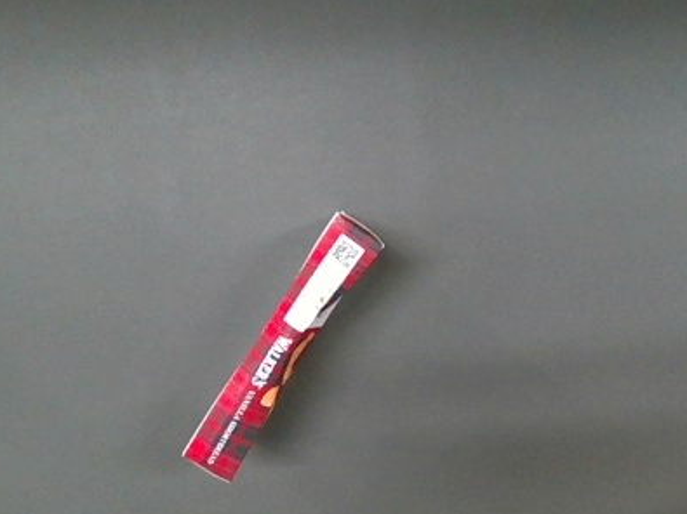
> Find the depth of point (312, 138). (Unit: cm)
Maybe 55.2 centimetres.
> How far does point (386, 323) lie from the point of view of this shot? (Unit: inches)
About 22.0 inches from the camera.
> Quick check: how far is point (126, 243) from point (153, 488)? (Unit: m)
Somewhere around 0.212 metres.
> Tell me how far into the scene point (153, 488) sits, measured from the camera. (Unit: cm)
Roughly 57.3 centimetres from the viewpoint.
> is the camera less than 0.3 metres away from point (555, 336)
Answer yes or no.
No.
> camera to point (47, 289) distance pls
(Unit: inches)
Maybe 22.2 inches.
